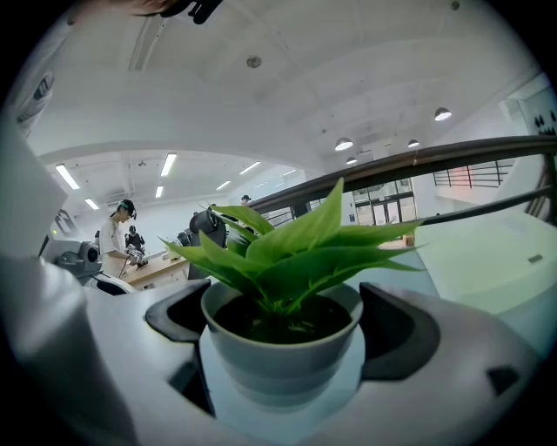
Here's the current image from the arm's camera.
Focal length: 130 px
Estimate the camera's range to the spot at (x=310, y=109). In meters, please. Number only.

3.08

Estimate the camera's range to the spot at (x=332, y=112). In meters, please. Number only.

3.26

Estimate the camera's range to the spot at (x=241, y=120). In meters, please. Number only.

2.29

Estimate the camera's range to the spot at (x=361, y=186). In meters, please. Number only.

0.41

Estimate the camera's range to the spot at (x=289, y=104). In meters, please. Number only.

2.83

